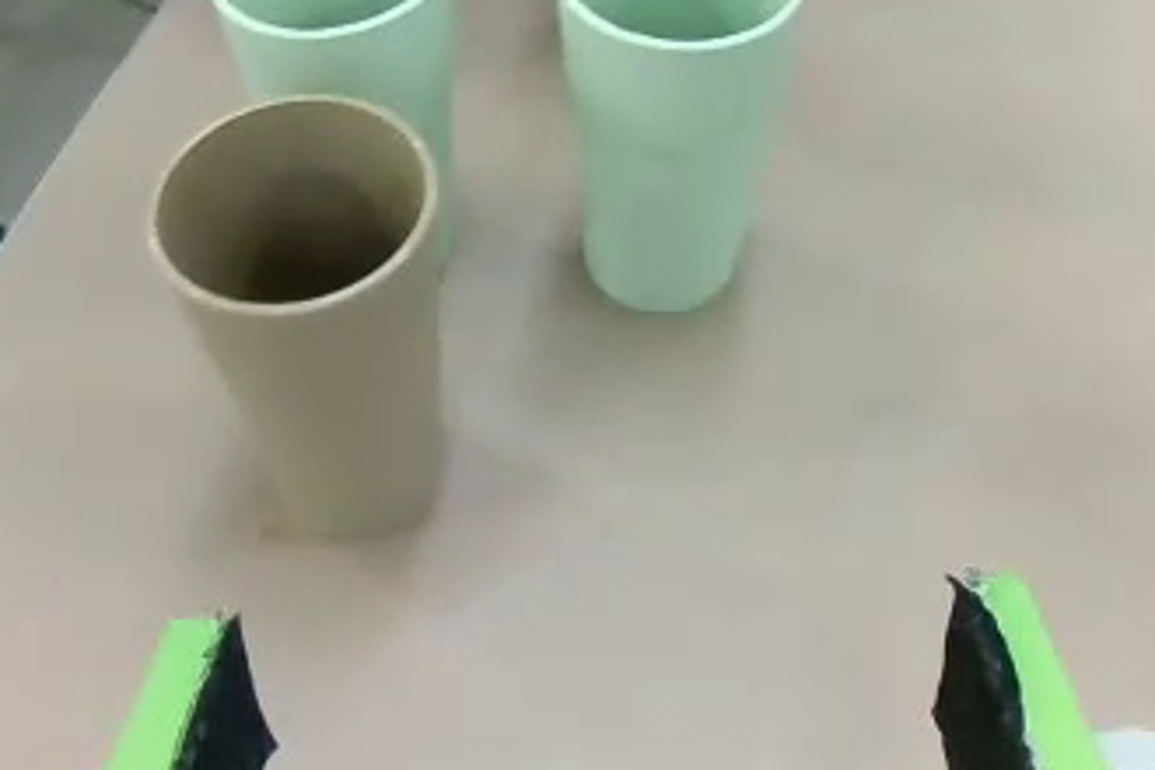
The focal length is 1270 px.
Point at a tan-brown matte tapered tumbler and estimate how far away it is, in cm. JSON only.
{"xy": [299, 246], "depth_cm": 44.5}
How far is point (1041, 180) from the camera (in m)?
0.575
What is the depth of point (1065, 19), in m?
0.650
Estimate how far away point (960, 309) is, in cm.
53.0
